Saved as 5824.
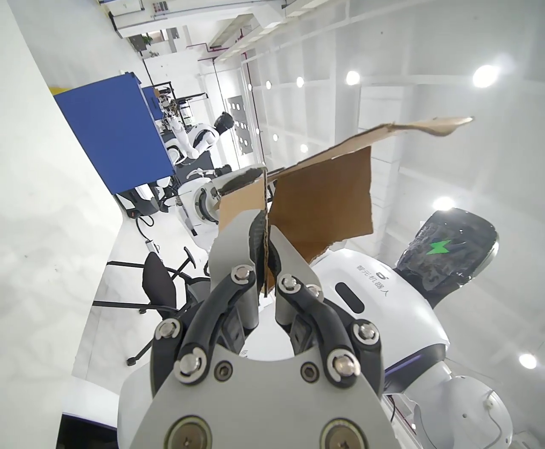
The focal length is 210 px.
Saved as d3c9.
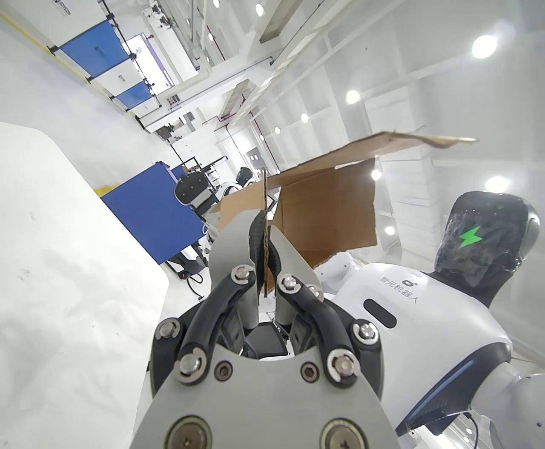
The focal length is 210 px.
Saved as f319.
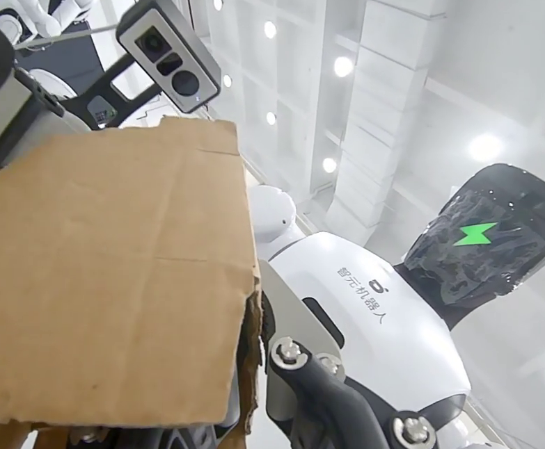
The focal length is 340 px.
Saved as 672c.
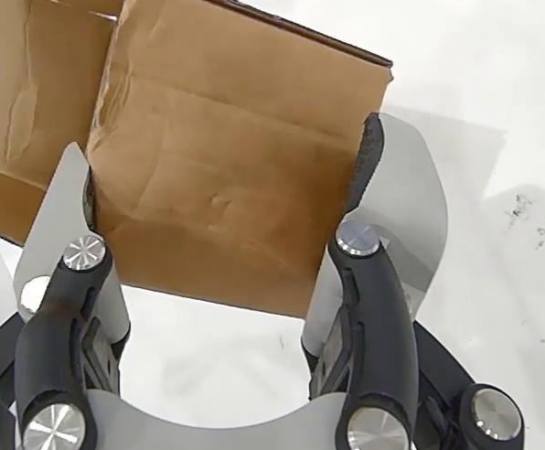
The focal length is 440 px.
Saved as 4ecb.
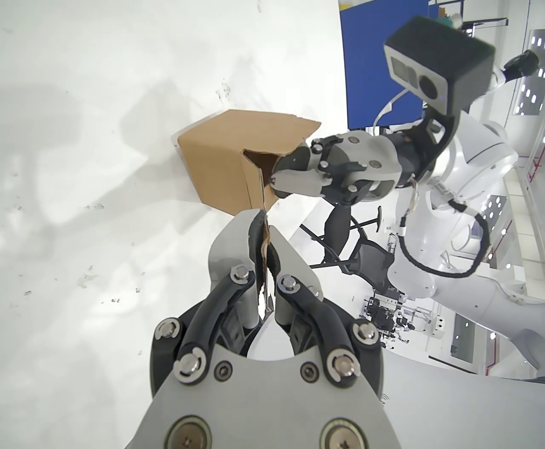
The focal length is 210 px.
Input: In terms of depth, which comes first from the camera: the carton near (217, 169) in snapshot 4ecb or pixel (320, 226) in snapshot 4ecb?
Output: the carton near (217, 169) in snapshot 4ecb
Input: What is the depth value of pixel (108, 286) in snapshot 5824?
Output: about 1522 mm
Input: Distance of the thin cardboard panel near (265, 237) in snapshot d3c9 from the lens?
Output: about 119 mm
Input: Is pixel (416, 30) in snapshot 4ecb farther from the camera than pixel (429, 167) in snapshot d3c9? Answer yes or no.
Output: no
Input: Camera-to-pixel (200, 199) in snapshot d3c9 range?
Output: about 347 mm
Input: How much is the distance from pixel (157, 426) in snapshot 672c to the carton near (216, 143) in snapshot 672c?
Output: about 62 mm
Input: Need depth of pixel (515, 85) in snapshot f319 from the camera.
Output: about 3346 mm
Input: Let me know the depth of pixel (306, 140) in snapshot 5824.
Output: about 5688 mm
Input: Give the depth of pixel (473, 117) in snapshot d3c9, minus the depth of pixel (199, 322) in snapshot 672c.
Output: 2341 mm
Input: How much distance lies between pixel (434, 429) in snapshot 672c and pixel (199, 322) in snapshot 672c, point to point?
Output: about 223 mm
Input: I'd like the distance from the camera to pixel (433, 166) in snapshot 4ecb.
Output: about 194 mm
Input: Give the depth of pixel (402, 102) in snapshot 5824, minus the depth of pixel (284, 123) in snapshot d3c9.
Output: -3066 mm
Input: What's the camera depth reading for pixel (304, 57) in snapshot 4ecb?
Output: about 351 mm
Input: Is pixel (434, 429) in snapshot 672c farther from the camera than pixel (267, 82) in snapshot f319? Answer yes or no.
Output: no
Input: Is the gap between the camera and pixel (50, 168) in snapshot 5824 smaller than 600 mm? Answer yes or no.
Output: yes
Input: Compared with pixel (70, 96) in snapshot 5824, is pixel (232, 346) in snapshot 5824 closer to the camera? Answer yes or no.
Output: yes
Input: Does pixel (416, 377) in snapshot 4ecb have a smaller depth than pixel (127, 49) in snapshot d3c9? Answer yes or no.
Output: yes
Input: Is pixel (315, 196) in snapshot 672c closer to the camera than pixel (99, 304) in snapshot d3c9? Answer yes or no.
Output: yes
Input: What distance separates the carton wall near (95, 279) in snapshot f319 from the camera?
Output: about 69 mm
